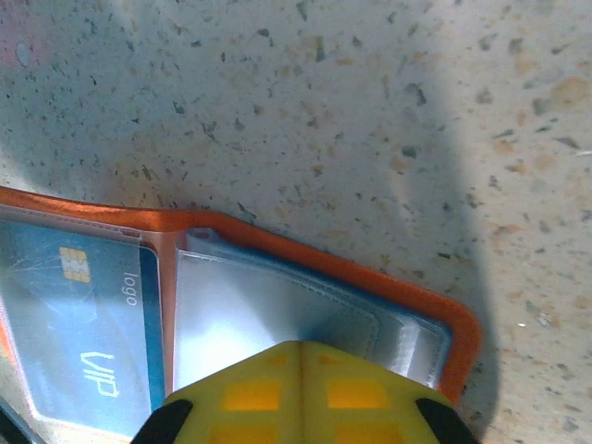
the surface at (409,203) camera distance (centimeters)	7
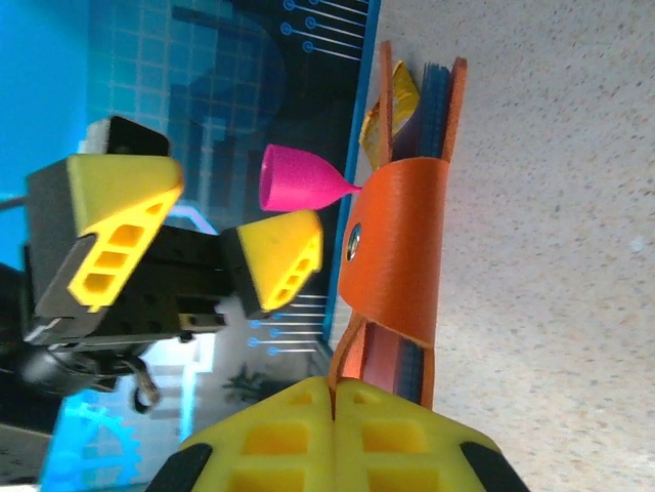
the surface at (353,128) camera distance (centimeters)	71
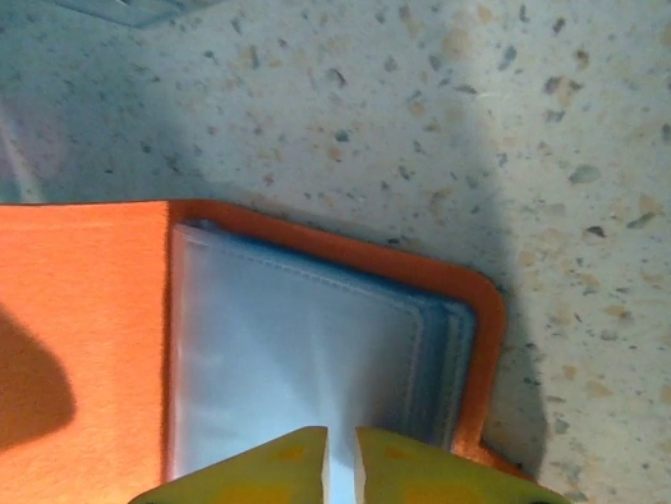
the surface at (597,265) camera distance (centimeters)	7
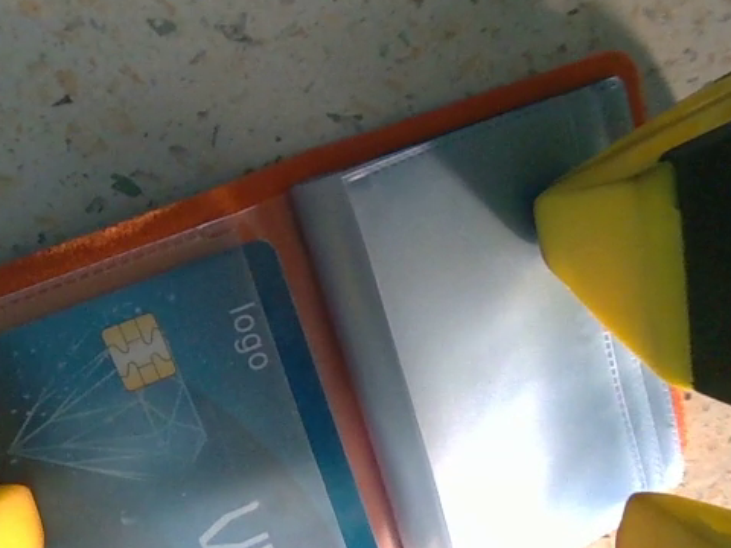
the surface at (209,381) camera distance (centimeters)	10
